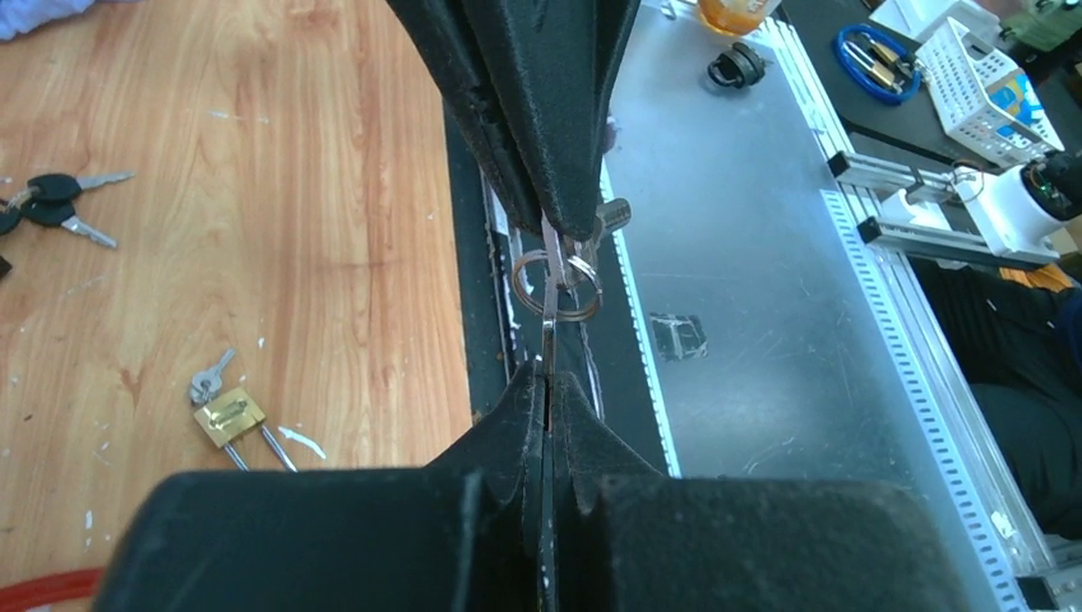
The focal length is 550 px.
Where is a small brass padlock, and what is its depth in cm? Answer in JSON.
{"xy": [231, 415], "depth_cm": 32.1}
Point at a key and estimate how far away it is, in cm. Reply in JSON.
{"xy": [54, 216], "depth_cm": 33.3}
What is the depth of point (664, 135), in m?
0.635
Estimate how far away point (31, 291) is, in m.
0.316
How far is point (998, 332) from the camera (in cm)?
82.7
